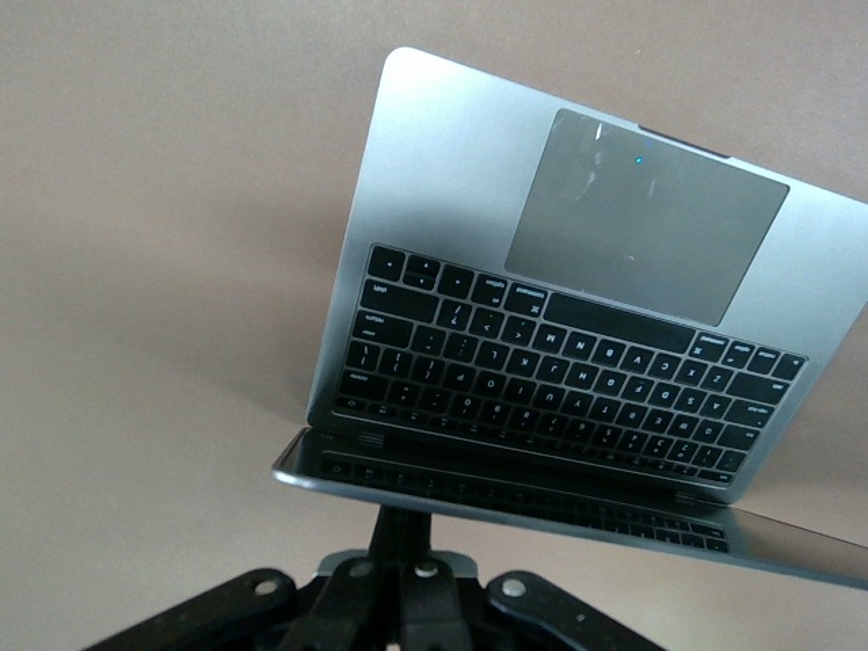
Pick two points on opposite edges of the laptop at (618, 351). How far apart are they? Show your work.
Physical size: about 20.1 cm
Edges: (568, 533), (677, 139)
Apparent size = sqrt((677 - 568)^2 + (533 - 139)^2) = 409 px
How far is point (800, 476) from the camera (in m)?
0.367
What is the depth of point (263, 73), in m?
0.240
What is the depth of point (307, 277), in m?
0.280
